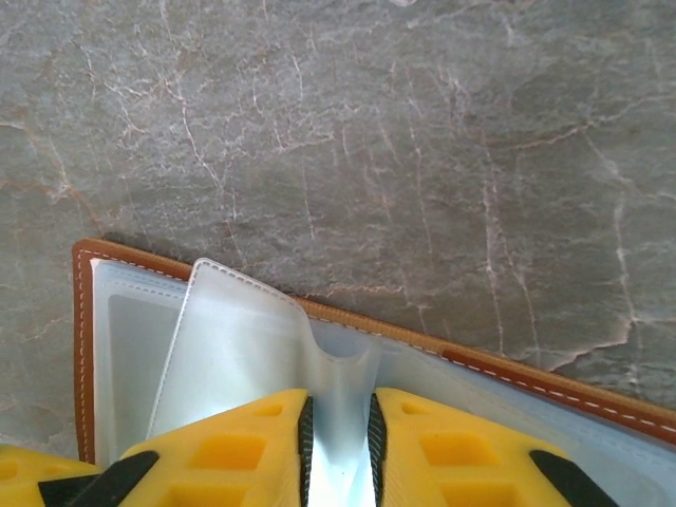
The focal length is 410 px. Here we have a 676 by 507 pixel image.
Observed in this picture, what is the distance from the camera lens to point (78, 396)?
0.136 m

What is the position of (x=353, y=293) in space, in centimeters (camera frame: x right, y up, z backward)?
(0.2, -0.9, -9.1)

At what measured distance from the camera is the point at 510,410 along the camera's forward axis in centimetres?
8.2

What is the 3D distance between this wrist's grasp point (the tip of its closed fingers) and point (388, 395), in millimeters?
15

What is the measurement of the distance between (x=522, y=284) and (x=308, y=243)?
45mm

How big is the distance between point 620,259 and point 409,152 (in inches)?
1.64

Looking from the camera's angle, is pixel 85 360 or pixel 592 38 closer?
pixel 592 38

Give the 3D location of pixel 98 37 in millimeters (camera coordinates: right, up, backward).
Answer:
(-59, 52, -100)

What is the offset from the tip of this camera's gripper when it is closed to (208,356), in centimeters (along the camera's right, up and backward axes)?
(-3.3, 0.9, -0.9)

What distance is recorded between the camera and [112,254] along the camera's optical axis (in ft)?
0.374

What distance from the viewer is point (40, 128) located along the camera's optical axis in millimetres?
114

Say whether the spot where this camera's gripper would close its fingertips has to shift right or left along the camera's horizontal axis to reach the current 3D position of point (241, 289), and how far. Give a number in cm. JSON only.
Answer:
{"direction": "left", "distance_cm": 2.4}

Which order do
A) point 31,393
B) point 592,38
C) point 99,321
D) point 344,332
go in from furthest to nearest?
point 31,393 > point 99,321 > point 344,332 > point 592,38

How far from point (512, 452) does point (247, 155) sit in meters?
0.076

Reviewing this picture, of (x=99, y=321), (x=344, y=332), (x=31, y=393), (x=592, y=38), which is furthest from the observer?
(x=31, y=393)

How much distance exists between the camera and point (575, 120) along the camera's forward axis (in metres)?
0.069

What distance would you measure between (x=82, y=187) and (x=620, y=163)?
127mm

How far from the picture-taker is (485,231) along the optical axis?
0.078m

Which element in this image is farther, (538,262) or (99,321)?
(99,321)

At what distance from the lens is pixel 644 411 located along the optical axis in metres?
0.075

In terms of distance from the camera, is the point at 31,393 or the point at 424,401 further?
the point at 31,393

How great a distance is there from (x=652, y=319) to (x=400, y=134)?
56 mm

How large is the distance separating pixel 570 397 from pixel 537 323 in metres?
0.016

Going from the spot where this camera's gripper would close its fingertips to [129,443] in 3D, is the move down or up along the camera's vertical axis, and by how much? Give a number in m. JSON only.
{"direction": "down", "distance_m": 0.025}

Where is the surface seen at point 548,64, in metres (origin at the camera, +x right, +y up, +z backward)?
(0.034, 0.031, -0.068)

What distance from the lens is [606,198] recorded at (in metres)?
0.070

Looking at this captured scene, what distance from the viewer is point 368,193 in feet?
0.278
